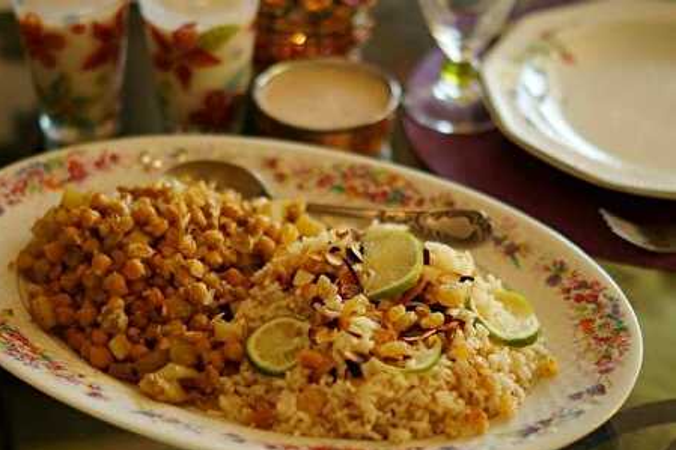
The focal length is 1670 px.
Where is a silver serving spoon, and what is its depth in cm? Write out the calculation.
Position in the image: (411, 217)
Edge pixels: (170, 169), (490, 235)
Size in pixels = √((490 - 170)² + (235 - 169)²) = 327 px
Real size ≈ 19.4 cm
Distance = focal length × real size / size in pixels = 1670 × 19.4 / 327 = 99.1 cm
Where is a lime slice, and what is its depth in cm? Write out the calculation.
Position in the image: (390, 261)
Edge pixels: (384, 298), (396, 226)
Size in pixels = √((396 - 384)² + (298 - 226)²) = 73 px
Real size ≈ 4.0 cm
Distance = focal length × real size / size in pixels = 1670 × 4.0 / 73 = 91.5 cm
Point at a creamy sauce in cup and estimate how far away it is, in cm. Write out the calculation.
Position in the image: (325, 97)
Edge pixels: (255, 95), (392, 97)
Size in pixels = √((392 - 255)² + (97 - 95)²) = 137 px
Real size ≈ 9.2 cm
Distance = focal length × real size / size in pixels = 1670 × 9.2 / 137 = 112.1 cm
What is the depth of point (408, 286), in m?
0.888
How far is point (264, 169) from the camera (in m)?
1.041
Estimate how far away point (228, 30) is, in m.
1.071
